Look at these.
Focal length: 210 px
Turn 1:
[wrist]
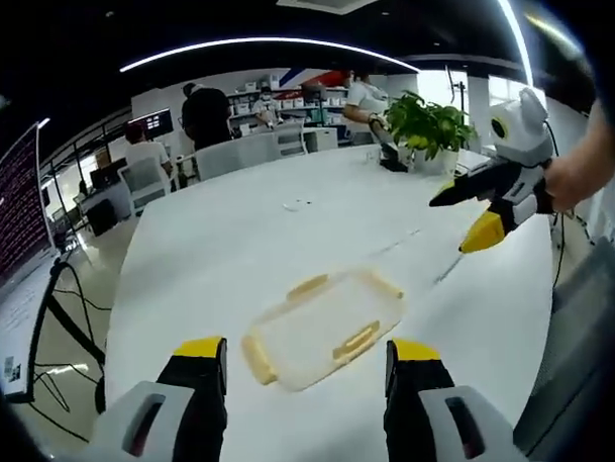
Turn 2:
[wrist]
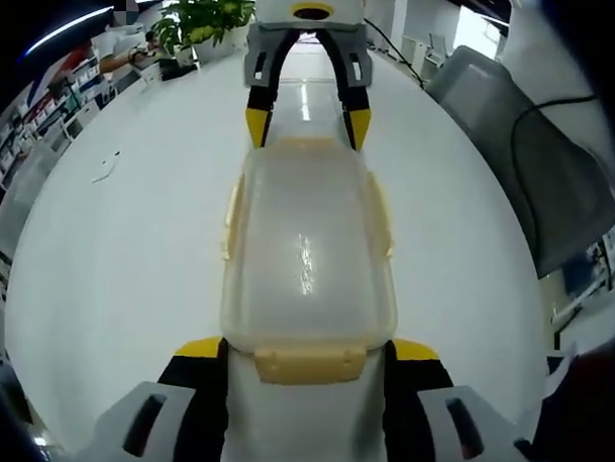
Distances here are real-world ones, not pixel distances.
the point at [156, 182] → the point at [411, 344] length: 27 cm.
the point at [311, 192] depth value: 17 cm.
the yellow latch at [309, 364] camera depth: 10 cm.
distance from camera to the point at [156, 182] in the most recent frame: 19 cm.
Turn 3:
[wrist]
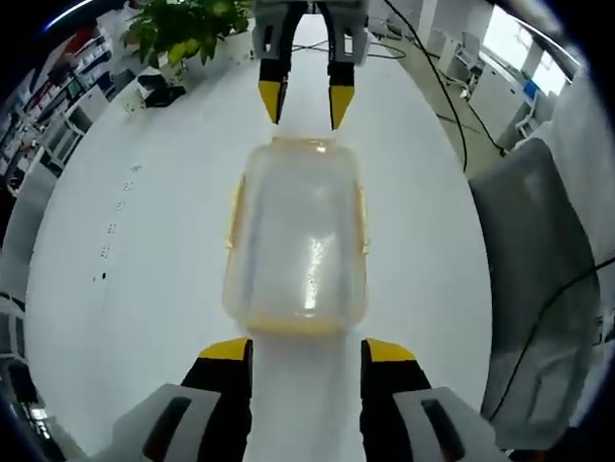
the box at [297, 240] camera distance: 24 cm.
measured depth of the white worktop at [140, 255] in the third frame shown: 23 cm.
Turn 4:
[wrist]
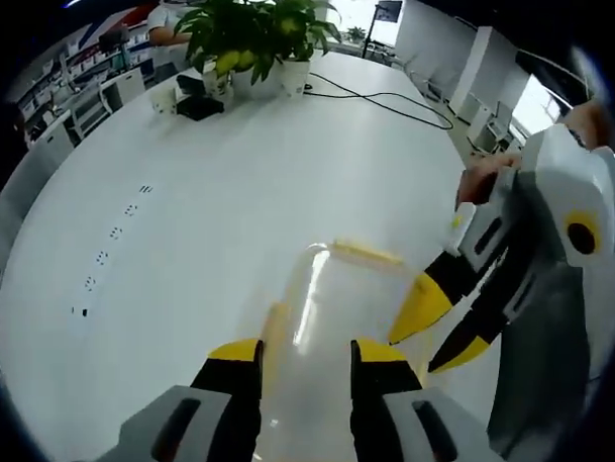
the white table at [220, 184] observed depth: 28 cm.
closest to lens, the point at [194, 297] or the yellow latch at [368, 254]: The point at [194, 297].
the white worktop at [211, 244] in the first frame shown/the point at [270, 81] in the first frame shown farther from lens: The point at [270, 81] in the first frame shown.
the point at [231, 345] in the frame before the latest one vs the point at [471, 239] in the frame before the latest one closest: The point at [231, 345] in the frame before the latest one.
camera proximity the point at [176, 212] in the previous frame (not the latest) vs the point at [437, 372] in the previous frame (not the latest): The point at [437, 372] in the previous frame (not the latest).
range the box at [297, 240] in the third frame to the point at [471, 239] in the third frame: 25 cm.
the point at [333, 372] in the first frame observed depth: 18 cm.
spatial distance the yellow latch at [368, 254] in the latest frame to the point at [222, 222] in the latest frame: 18 cm.
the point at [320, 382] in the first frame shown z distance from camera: 17 cm.
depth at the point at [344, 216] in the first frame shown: 46 cm.
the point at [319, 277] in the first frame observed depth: 26 cm.
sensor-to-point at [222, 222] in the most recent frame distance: 25 cm.
